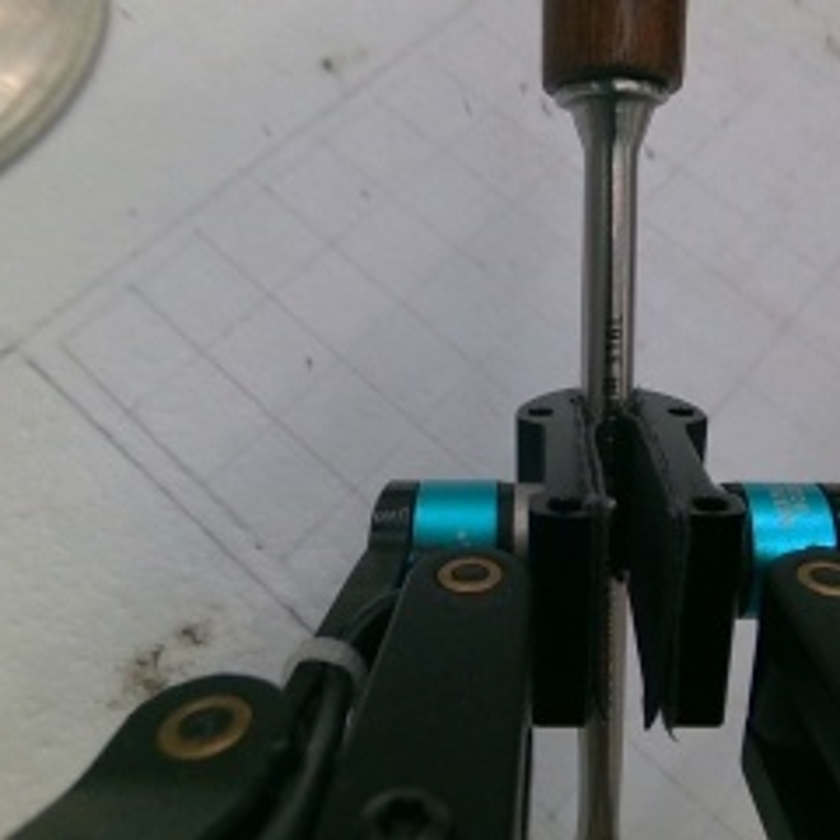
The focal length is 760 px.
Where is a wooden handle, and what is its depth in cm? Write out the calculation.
Location: (610, 40)
Edges: (544, 47), (680, 47)
Size in pixels = 680 − 544 = 136 px
Real size ≈ 1.5 cm
Distance from the camera = focal length × real size ÷ size in pixels = 760 × 1.5 ÷ 136 = 8.4 cm
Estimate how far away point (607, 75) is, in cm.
8.5
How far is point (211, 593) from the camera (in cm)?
15.0
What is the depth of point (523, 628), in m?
0.065
